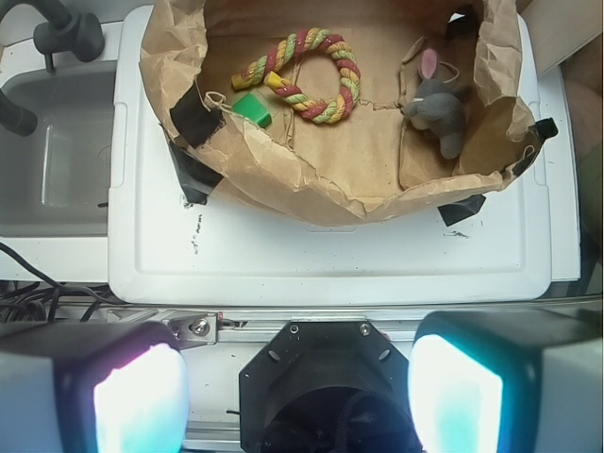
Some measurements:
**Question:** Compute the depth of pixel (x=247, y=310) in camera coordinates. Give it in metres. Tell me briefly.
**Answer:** Pixel (x=247, y=310) has a depth from the camera of 0.281 m.

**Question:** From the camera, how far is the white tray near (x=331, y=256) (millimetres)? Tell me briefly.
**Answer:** The camera sees the white tray near (x=331, y=256) at a depth of 281 mm.

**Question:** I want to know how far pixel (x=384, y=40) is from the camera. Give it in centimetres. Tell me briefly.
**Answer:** Relative to the camera, pixel (x=384, y=40) sits at a depth of 28.6 cm.

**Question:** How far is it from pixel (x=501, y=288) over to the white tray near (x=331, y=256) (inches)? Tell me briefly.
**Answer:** As the crow flies, pixel (x=501, y=288) to the white tray near (x=331, y=256) is 6.2 in.

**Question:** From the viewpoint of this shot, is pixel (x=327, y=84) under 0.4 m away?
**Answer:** yes

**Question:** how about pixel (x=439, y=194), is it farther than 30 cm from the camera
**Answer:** no

